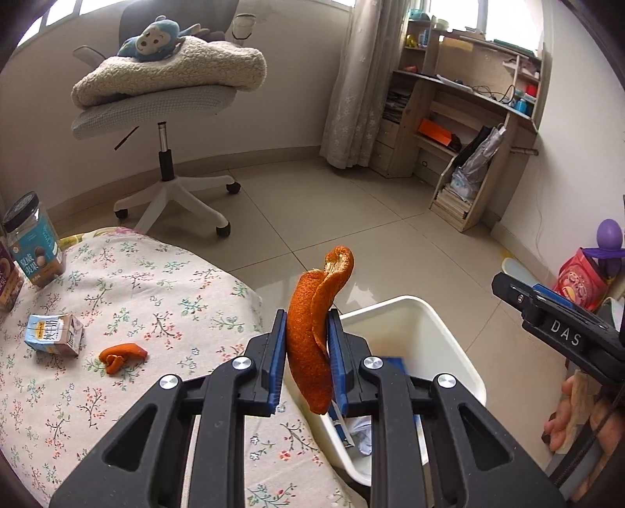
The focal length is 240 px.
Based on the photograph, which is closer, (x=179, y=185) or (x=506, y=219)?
(x=179, y=185)

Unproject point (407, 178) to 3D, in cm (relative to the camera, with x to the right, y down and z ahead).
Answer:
(69.3, -56.0, 151.2)

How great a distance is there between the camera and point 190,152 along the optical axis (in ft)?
3.516

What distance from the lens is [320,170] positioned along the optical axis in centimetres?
134.3

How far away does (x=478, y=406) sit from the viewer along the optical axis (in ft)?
0.157

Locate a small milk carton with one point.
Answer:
(55, 334)

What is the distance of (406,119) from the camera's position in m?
1.180

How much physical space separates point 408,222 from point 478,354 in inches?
26.72

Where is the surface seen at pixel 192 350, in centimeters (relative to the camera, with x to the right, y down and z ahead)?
(-13.7, 10.9, 24.8)

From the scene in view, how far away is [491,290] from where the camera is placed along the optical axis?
78.2cm

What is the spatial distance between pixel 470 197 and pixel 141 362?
4.471 feet

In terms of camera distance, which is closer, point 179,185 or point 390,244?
point 179,185

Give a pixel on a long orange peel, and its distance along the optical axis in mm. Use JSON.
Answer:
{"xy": [313, 332], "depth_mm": 104}

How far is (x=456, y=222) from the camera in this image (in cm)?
109.0

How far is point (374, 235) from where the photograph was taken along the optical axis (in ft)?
3.081

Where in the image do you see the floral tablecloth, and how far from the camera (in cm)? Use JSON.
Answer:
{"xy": [176, 293], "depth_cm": 30.3}

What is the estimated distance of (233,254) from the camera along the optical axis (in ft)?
2.473

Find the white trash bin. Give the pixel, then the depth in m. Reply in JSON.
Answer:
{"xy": [461, 352], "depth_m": 0.280}

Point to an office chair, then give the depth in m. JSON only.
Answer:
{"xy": [166, 113], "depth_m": 0.429}

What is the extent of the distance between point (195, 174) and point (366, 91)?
1.027 metres

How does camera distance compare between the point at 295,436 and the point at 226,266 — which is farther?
the point at 226,266

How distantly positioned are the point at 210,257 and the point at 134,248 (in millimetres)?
359
